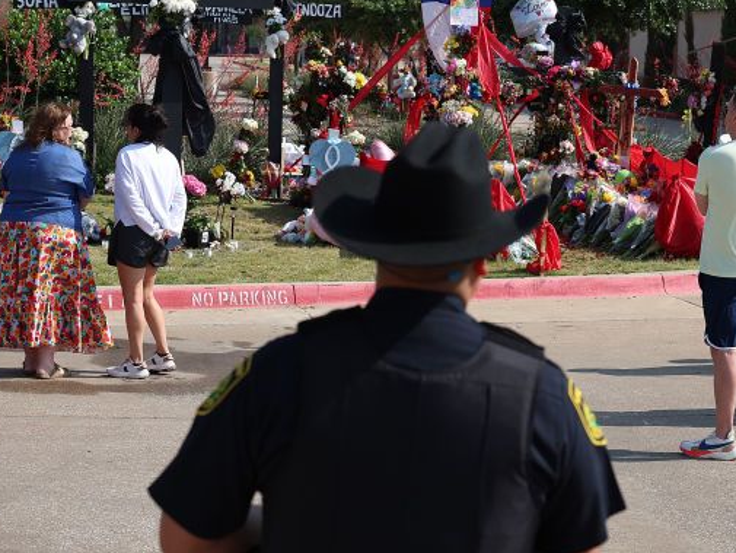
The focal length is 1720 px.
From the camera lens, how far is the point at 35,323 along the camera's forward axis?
10160mm

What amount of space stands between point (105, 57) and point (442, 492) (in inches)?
803

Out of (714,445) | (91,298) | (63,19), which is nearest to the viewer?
(714,445)

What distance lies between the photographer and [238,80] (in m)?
23.7

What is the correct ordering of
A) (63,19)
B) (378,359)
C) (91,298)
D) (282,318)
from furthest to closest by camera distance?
(63,19), (282,318), (91,298), (378,359)

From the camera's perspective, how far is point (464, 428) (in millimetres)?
2806

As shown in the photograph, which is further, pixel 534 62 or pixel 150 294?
pixel 534 62

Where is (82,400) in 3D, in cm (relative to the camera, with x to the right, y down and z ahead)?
(-163, 71, 990)

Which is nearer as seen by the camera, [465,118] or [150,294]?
[150,294]

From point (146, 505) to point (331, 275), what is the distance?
7.93 meters

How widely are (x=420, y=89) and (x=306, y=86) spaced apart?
4.10 metres

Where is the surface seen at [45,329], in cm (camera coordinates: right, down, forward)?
(-190, 31, 1023)

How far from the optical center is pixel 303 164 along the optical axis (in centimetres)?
1955

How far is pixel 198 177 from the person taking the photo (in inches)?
816

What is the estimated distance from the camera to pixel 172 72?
17198mm

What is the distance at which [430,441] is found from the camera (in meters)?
2.80

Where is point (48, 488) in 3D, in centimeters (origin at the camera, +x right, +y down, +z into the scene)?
(-141, 93, 767)

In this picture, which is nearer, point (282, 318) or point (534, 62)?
point (282, 318)

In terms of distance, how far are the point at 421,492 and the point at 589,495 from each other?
0.31 metres

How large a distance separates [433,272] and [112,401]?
23.5 feet

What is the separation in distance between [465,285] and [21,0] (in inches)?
713

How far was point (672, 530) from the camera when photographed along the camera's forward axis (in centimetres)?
717

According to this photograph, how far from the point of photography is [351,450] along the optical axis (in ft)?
9.23
